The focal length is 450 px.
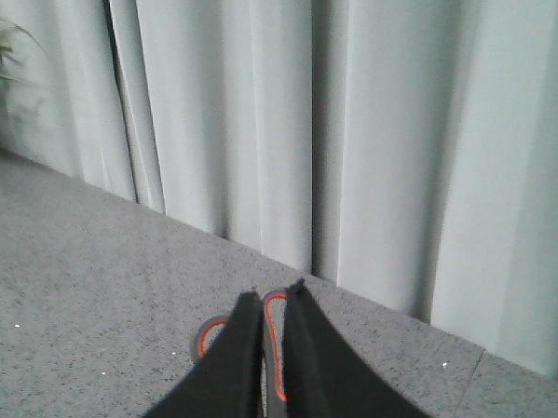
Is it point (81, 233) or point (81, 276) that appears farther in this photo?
point (81, 233)

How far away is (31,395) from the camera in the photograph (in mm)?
418

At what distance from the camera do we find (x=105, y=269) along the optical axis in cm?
60.1

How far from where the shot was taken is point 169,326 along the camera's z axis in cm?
50.3

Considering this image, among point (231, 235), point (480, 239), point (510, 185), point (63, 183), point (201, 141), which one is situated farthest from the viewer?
point (63, 183)

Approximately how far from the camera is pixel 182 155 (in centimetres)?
65.1

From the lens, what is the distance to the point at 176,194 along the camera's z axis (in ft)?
2.298

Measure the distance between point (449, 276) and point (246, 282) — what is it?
0.241 m

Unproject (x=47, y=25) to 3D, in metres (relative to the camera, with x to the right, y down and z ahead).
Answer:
(-0.373, -0.297, 0.735)

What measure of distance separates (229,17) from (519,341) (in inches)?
18.14

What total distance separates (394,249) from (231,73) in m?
0.289

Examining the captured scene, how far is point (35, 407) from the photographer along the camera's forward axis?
407 millimetres

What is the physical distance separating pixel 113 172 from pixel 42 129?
21.9 cm

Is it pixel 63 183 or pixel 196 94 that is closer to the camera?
pixel 196 94

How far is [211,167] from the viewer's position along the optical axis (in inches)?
25.03

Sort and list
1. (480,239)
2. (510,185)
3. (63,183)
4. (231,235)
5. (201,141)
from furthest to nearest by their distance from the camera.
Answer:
(63,183)
(231,235)
(201,141)
(480,239)
(510,185)

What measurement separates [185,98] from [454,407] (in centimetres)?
45.8

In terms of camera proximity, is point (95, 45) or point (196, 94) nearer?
point (196, 94)

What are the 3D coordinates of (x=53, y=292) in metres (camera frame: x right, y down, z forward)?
(-0.273, 0.101, 0.556)

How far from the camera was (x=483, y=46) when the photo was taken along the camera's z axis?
0.375 m

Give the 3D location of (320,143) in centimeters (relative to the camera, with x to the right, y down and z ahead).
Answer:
(4.7, -7.4, 51.4)

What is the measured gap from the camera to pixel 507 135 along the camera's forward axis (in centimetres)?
38.0

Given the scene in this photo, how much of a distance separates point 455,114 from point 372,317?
0.771ft
